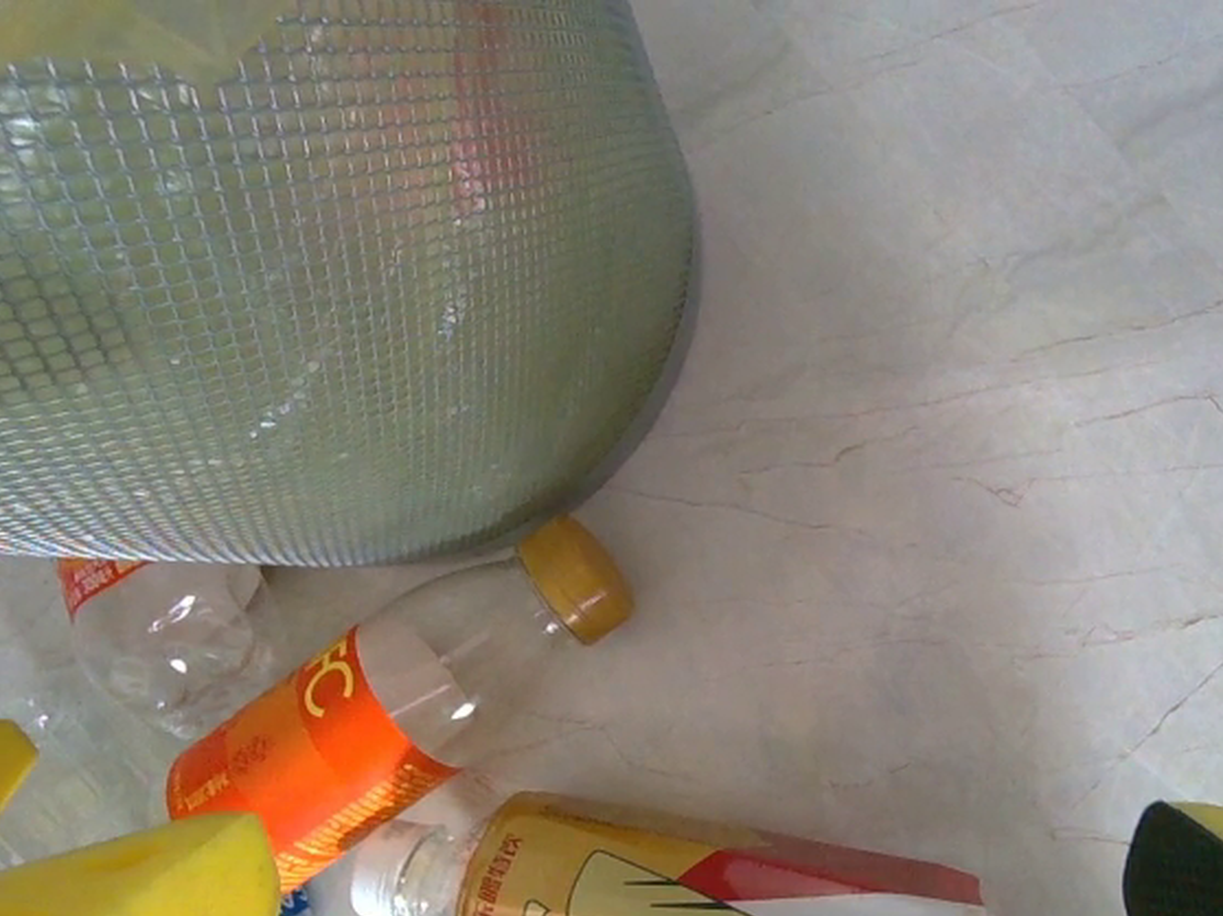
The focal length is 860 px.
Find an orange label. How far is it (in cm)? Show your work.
Location: (310, 757)
Opposite edges: (249, 704), (350, 844)
Span in pixels = sqrt((350 - 249)**2 + (844 - 704)**2) = 173 px
Real span ~ 5.3 cm
Depth = focal length * real span / span in pixels = 860 * 5.3 / 173 = 26.3 cm
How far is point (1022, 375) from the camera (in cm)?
27.2
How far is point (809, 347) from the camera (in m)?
0.291
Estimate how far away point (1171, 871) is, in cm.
8.6
